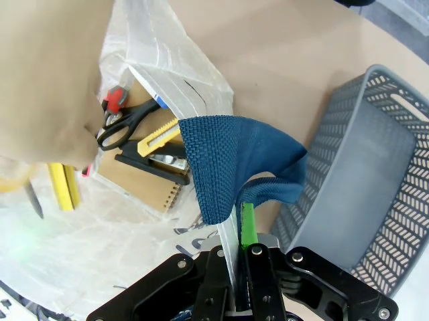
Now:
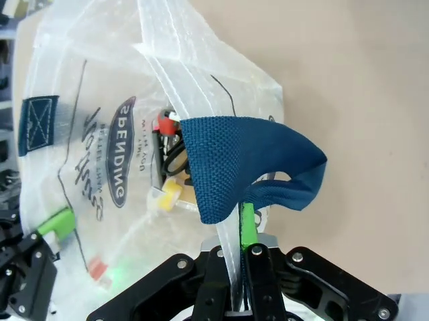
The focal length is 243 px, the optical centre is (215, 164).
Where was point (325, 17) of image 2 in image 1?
[302, 40]
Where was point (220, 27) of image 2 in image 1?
[202, 18]
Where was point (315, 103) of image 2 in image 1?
[266, 114]
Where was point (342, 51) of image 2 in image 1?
[307, 75]
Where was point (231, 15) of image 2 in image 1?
[216, 11]
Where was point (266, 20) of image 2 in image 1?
[246, 26]
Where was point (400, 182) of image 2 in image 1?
[331, 212]
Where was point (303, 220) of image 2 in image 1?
hidden
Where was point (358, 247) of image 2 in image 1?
hidden
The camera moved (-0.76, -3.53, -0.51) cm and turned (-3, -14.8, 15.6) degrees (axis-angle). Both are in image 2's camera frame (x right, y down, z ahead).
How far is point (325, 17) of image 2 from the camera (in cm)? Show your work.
Match in image 1: (302, 40)
Lens distortion: too large to triangulate
Depth by eye ≈ 29.1 cm
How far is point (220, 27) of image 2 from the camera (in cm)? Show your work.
Match in image 1: (202, 18)
Lens distortion: too large to triangulate
Depth by eye ≈ 33.5 cm
